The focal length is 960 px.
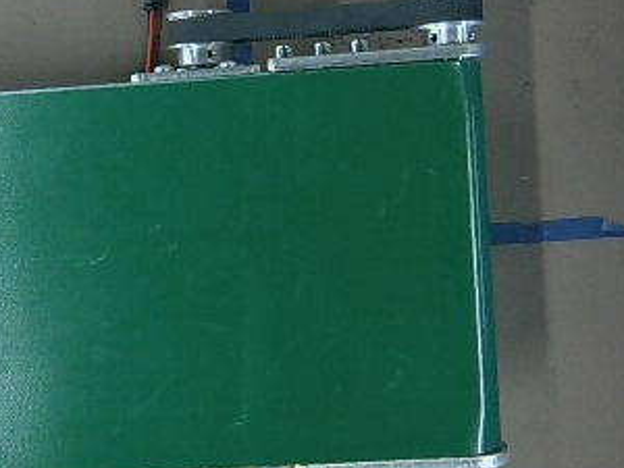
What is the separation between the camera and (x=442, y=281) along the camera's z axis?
0.371m

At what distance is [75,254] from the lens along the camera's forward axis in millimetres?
363

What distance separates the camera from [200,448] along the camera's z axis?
37.1 centimetres

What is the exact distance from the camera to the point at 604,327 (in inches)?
17.47

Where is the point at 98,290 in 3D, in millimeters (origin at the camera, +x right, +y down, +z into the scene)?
(-82, 22, 365)

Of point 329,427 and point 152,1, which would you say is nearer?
point 329,427

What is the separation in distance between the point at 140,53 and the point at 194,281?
0.378 feet

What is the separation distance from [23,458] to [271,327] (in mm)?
108

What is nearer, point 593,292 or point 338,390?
point 338,390

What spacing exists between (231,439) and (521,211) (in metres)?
0.164

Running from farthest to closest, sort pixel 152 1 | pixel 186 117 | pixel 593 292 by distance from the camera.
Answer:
pixel 593 292, pixel 152 1, pixel 186 117

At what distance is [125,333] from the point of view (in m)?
0.367

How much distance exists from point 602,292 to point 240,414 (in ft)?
0.578

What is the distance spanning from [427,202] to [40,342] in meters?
0.157

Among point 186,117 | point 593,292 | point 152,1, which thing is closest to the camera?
point 186,117

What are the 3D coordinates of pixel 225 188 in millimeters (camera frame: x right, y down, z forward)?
(-33, -17, 363)

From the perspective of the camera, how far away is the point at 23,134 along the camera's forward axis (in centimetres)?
35.7

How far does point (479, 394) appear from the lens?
37.6 cm

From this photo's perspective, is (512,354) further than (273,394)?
Yes

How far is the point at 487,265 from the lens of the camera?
0.372 metres

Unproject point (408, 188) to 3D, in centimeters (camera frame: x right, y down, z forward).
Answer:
(3.6, -1.7, 36.7)

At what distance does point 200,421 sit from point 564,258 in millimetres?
179

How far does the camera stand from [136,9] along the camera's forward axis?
0.415 m
